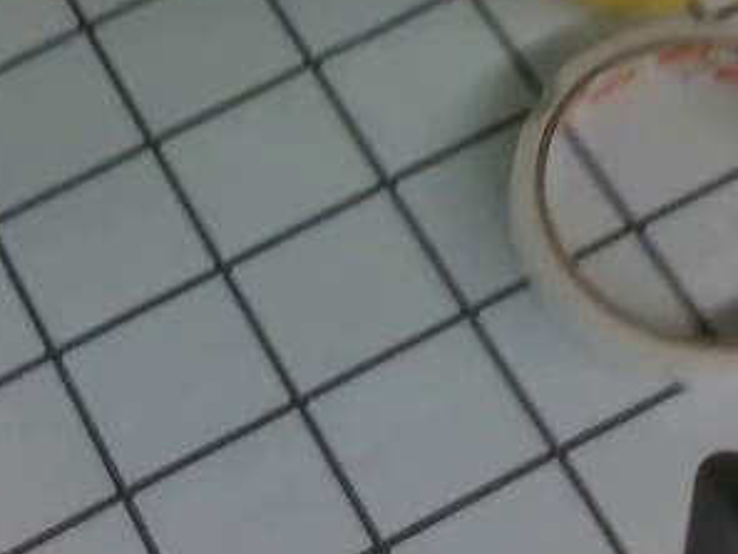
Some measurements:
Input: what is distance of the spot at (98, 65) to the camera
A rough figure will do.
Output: 16 in.
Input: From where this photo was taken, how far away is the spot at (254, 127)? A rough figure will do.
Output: 16 in.
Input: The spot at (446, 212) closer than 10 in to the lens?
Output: No.
